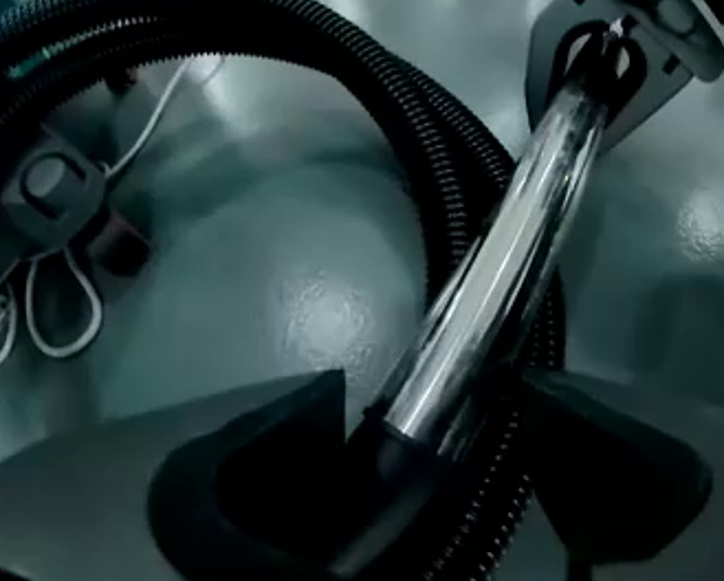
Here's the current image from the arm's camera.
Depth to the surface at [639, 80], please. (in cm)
13.6 centimetres
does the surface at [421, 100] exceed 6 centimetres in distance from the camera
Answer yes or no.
Yes
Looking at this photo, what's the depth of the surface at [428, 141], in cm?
14.0 centimetres
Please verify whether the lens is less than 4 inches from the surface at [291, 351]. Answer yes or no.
No
